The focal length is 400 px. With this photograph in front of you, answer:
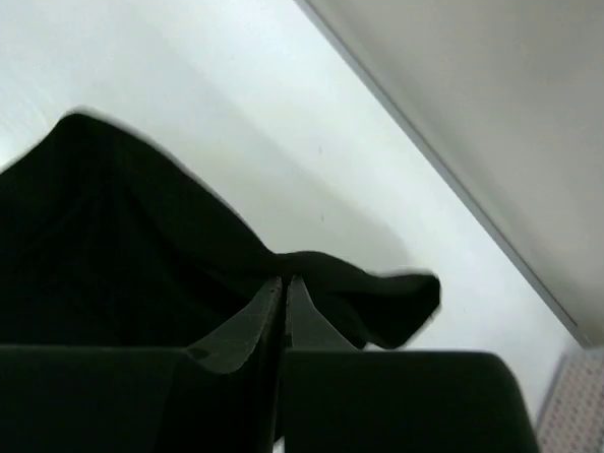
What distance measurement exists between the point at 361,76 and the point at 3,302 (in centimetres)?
39.7

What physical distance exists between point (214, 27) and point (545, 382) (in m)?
0.57

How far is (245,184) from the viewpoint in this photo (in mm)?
372

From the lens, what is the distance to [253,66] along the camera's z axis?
15.54 inches

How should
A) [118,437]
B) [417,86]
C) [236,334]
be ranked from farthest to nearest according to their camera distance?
1. [417,86]
2. [236,334]
3. [118,437]

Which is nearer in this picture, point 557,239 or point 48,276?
point 48,276

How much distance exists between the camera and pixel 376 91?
459 mm

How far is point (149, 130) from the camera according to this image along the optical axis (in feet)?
1.12

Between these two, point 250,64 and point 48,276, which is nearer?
point 48,276

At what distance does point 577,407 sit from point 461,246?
0.23 metres

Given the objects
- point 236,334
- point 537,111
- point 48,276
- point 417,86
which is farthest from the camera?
point 417,86

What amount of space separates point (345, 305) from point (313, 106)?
8.95 inches

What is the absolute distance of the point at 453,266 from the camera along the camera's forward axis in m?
0.47

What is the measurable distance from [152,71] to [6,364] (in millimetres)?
366

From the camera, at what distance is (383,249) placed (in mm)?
427

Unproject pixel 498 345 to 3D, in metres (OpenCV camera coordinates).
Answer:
(0.237, 0.144, 0.477)

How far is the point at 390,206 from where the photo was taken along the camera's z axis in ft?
1.45

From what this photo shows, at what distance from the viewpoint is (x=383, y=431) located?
0.098 ft

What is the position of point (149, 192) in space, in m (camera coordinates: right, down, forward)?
(-0.125, -0.028, 0.327)

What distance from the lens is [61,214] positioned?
0.30 meters

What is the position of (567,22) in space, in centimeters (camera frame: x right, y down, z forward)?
(20.7, -15.9, 30.8)

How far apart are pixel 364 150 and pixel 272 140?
0.11 meters

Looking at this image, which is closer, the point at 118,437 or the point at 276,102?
the point at 118,437
